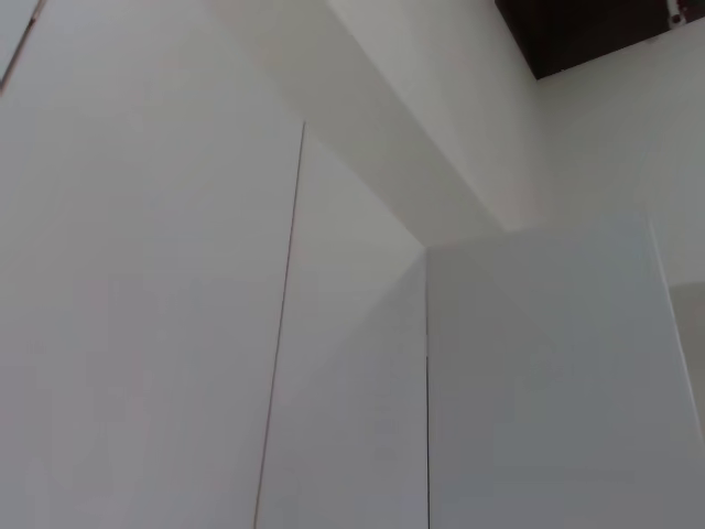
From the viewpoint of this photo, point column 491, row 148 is 1.87 m away.
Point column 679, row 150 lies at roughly 2.15 m from the camera.
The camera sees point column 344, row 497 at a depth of 0.85 m.
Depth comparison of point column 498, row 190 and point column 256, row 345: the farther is point column 498, row 190.
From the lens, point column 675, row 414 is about 0.91 m away.
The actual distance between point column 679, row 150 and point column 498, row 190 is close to 0.73 m.
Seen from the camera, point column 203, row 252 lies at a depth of 0.71 m.
